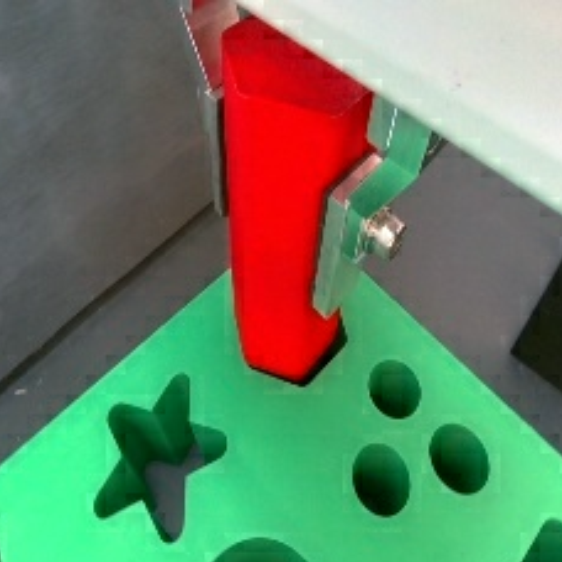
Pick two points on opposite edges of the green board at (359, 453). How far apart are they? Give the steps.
Actual size ≈ 22.3 cm
Endpoints: (16, 453), (558, 453)
Size in the image = 558 - 16 = 542 px
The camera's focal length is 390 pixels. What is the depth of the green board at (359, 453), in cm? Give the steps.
Depth = focal length × actual size / size in the image = 390 × 22.3 / 542 = 16.0 cm
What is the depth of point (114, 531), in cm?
14.9
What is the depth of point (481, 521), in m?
0.138
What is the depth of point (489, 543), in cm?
13.5
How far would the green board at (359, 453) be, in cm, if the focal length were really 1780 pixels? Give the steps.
Depth = focal length × actual size / size in the image = 1780 × 22.3 / 542 = 73.2 cm
